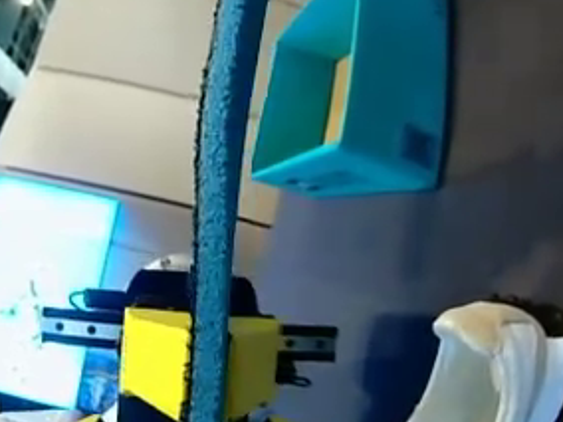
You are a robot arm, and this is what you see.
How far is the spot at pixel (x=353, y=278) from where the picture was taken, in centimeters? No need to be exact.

About 61cm.

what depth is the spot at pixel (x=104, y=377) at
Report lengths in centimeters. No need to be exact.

About 196cm.

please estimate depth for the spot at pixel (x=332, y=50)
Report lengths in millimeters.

About 791mm.

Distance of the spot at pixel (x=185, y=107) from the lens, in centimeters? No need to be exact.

About 220cm.

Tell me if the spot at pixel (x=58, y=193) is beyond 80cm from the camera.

Yes.

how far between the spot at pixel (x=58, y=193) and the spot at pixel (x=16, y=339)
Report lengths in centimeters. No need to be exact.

About 72cm.

